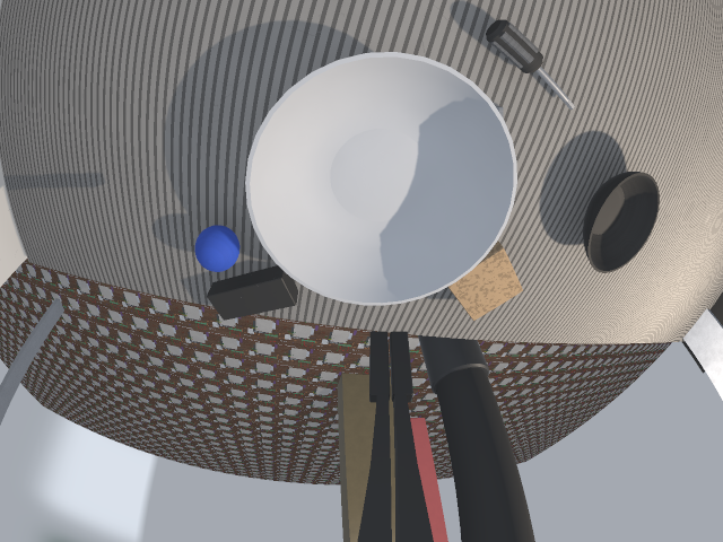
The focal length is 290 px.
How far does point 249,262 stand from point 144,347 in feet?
5.608

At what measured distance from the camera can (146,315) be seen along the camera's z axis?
1.229 metres

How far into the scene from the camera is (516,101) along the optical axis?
0.185 m

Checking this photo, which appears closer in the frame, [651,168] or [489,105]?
[489,105]

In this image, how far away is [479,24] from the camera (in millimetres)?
148

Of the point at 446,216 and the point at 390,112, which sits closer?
the point at 390,112

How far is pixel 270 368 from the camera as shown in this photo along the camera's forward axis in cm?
151.7

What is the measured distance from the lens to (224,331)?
1.316 metres

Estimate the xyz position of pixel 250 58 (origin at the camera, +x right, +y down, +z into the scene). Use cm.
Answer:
(-7.8, -14.9, 15.8)

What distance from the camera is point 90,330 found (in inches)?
50.80

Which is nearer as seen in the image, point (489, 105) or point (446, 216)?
point (489, 105)

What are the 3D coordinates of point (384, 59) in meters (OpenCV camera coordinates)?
(0.013, -0.116, 0.132)

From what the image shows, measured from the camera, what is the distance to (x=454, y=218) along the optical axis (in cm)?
22.9

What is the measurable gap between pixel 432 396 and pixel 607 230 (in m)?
1.834

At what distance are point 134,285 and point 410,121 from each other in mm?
331

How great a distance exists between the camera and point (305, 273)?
0.222 metres

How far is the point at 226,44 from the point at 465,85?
0.165 metres
